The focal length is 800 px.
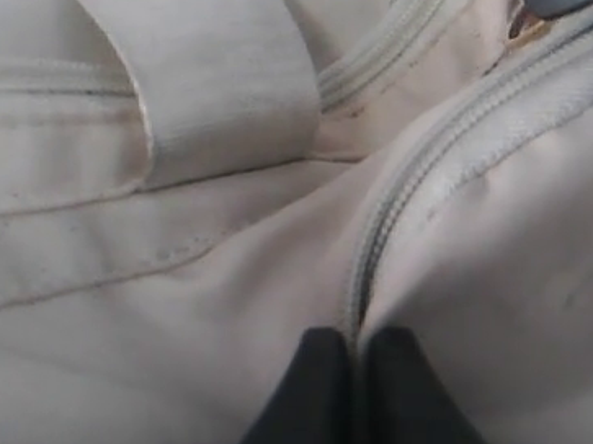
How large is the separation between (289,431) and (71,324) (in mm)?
49

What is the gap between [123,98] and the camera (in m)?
0.131

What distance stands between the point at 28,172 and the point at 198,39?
0.036m

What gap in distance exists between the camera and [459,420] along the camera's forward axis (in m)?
0.090

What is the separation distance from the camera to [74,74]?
0.419 ft

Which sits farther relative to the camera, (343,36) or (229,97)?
(343,36)

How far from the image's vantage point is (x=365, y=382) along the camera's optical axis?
4.23 inches

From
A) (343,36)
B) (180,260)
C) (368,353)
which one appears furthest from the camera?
(343,36)

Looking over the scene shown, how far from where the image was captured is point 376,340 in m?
0.111

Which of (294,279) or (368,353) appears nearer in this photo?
(368,353)

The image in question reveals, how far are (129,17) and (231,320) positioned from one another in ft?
0.172

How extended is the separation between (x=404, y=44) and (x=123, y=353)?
93 mm

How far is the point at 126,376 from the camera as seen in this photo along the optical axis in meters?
0.121

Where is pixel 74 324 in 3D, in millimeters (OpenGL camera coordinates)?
(-33, -15, -124)

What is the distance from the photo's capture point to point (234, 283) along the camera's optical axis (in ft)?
0.442

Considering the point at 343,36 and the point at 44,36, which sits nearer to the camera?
the point at 44,36

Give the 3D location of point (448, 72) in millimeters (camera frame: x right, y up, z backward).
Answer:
(34, 33, -174)

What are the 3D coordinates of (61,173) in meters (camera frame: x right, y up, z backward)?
(-0.036, 0.008, -0.127)

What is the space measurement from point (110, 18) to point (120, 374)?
0.056 m

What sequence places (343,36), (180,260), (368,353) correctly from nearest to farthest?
(368,353) < (180,260) < (343,36)

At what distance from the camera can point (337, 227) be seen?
14.4 cm

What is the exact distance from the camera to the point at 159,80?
0.430 feet
